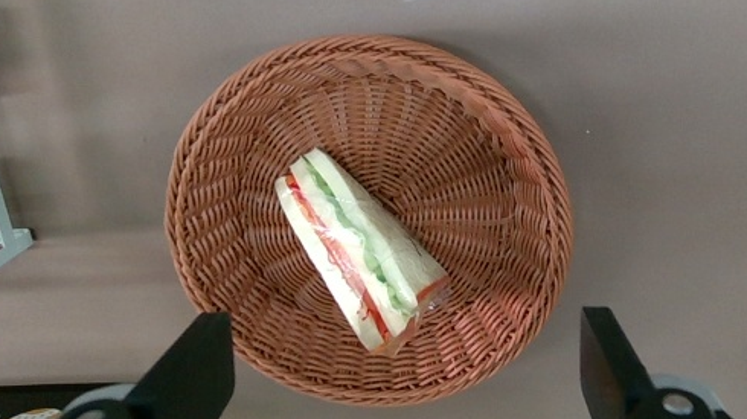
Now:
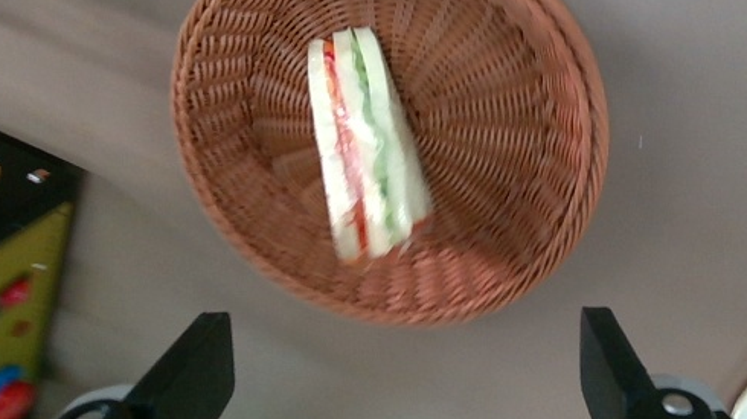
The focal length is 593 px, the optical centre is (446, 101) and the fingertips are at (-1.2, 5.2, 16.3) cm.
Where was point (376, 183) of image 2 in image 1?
[372, 273]
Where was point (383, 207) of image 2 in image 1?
[386, 291]
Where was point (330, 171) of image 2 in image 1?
[332, 281]
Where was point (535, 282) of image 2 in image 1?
[557, 292]
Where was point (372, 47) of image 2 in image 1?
[325, 163]
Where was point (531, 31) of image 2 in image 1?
[445, 87]
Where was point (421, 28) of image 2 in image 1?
[359, 127]
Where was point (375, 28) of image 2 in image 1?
[322, 145]
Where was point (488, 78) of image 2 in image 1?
[434, 141]
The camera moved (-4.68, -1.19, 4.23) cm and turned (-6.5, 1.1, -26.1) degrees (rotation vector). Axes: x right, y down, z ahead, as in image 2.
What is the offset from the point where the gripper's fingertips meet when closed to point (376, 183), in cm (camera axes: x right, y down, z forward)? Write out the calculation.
Match in image 1: (372, 273)
Lens distortion: small
With the camera's turn undone = (372, 273) rotated by (6.5, -1.1, 26.1) degrees = (310, 154)
Disparity in x = 310 - 376 = -66 px
Pixels from centre = 310 - 446 = -136 px
Depth = (focal length × move right - pixels from centre × move ahead) / disparity = (593 × (-4.68) - (-136) × 4.23) / (-66) = (-2775.24 - (-575.28)) / (-66) = -2199.96 / (-66) = 33.3 cm
Right of the camera = (x - centre x) × depth / focal length = (376 - 446) × 33.3 / 593 = -3.9 cm
Down from the camera = (y - centre y) × depth / focal length = (183 - 101) × 33.3 / 593 = 4.6 cm
From the fingertips = (right, down, depth) - fingertips = (-3.9, 4.6, 33.3) - (-1.2, 5.2, 16.3) = (-2.7, -0.6, 17.0) cm
If I closed now, would that point be between the fingertips? no
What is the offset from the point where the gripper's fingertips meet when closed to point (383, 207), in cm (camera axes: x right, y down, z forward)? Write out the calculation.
Match in image 1: (386, 291)
Lens distortion: small
With the camera's turn undone = (386, 291) rotated by (6.5, -1.1, 26.1) degrees = (316, 175)
Disparity in x = 316 - 383 = -67 px
Pixels from centre = 316 - 446 = -130 px
Depth = (focal length × move right - pixels from centre × move ahead) / disparity = (593 × (-4.68) - (-130) × 4.23) / (-67) = (-2775.24 - (-549.9)) / (-67) = -2225.34 / (-67) = 33.2 cm
Right of the camera = (x - centre x) × depth / focal length = (383 - 446) × 33.2 / 593 = -3.5 cm
Down from the camera = (y - centre y) × depth / focal length = (207 - 101) × 33.2 / 593 = 5.9 cm
From the fingertips = (right, down, depth) - fingertips = (-3.5, 5.9, 33.2) - (-1.2, 5.2, 16.3) = (-2.3, 0.7, 16.9) cm
If I closed now, would that point be between the fingertips? no
